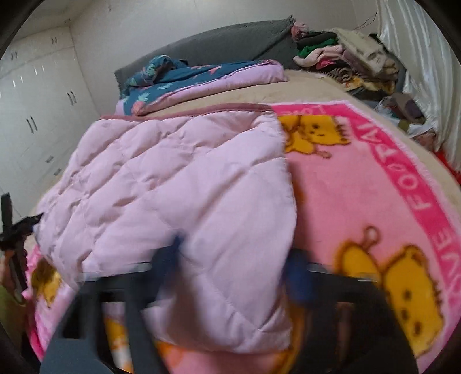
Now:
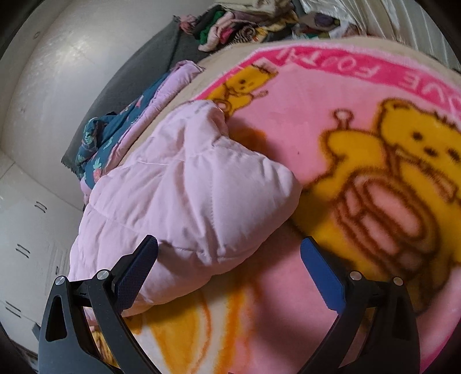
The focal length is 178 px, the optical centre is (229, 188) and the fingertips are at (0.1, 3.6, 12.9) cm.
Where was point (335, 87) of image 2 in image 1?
[385, 199]
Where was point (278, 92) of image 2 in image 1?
[339, 164]
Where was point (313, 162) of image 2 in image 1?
[322, 260]
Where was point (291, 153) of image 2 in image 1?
[314, 236]
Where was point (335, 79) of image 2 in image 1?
[390, 190]
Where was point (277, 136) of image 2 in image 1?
[312, 210]
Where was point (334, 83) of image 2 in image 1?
[386, 195]
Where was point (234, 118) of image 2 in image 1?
[287, 159]
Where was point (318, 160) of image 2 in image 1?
[328, 261]
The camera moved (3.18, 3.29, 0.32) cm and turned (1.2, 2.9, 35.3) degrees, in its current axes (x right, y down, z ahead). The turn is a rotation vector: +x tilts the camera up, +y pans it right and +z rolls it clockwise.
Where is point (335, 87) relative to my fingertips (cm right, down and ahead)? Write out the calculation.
Match in image 1: (385, 199)
Lens distortion: too large to triangulate
Depth by eye ≈ 17.4 cm
Right of the camera ≈ 13.9 cm
Down from the camera ≈ -13.3 cm
Offset = (right, down, depth) - fingertips = (13.9, -13.3, 17.4) - (0.1, 3.6, 12.9) = (13.8, -16.9, 4.5) cm
Between the fingers? no
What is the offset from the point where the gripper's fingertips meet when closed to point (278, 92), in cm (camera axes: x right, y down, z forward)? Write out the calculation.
Match in image 1: (339, 164)
Lens distortion: too large to triangulate
Depth by eye ≈ 24.9 cm
Right of the camera ≈ 7.9 cm
Down from the camera ≈ -15.5 cm
Offset = (right, down, depth) - fingertips = (7.9, -15.5, 24.9) - (0.1, 3.6, 12.9) = (7.8, -19.1, 12.0) cm
Between the fingers? no
